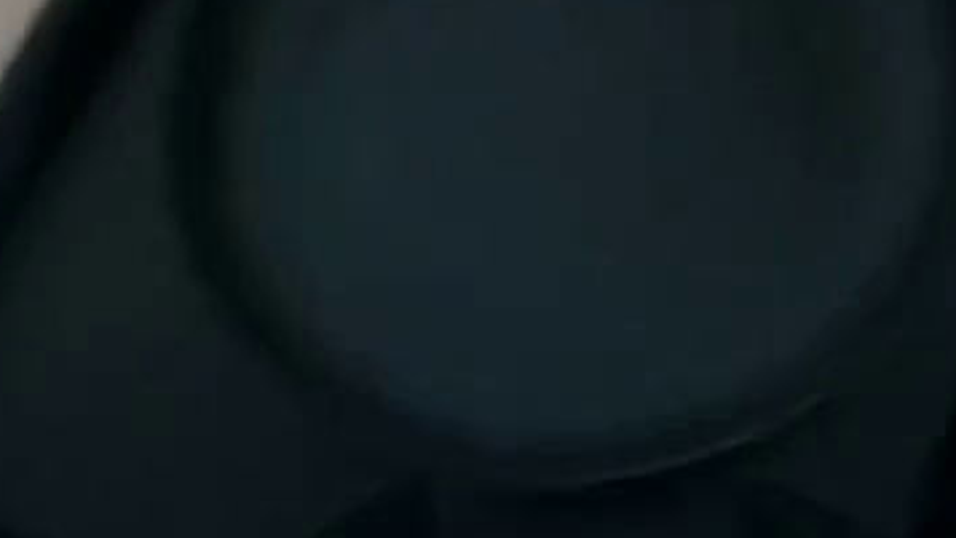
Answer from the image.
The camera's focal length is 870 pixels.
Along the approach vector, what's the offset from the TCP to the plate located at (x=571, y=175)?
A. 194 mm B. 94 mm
A

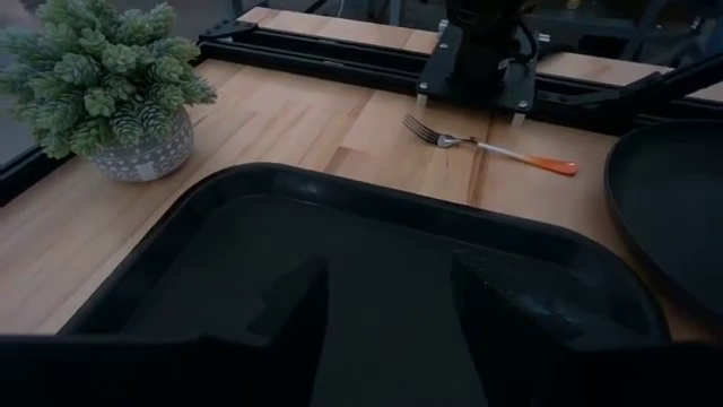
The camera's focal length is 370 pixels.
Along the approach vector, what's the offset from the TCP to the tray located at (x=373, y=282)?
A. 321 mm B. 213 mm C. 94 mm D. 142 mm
D

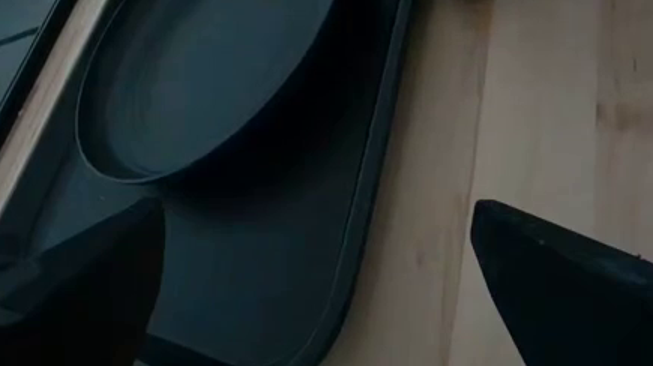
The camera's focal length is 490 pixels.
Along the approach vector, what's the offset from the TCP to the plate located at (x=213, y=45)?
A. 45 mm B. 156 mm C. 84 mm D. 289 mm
D

